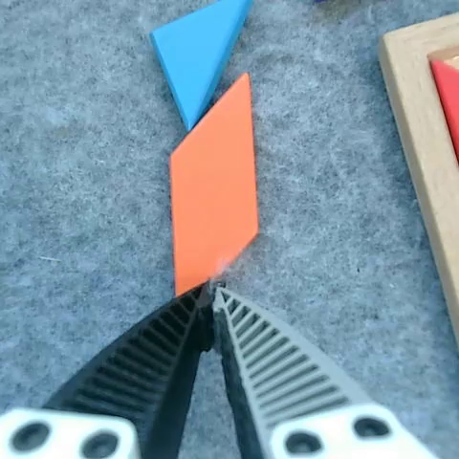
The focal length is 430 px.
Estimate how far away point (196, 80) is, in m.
0.128
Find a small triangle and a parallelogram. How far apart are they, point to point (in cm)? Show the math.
Small triangle: pixel (199, 50), depth: about 12.9 cm
Parallelogram: pixel (212, 186), depth: about 12.4 cm
Gap in the image plane: about 4.1 cm
Depth gap = 12.9 - 12.4 = 0.5 cm
Distance = sqrt(gap in the image plane^2 + depth gap^2) = sqrt(4.1^2 + 0.5^2) = 4.1 cm
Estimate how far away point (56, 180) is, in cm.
13.9
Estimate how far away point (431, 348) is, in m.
0.124
